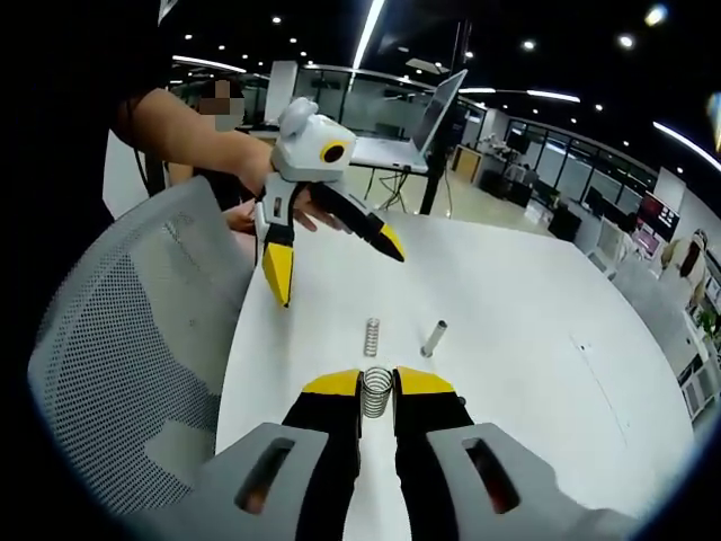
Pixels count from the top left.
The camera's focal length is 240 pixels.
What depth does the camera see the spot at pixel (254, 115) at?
426.7 centimeters
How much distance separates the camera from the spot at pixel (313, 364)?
24.2 centimeters
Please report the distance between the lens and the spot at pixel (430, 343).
26.4 centimeters
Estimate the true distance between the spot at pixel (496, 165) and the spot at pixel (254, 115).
546.4 centimeters
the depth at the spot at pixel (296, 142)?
19.4 centimeters
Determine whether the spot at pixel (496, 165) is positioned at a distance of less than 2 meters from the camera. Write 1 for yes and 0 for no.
0
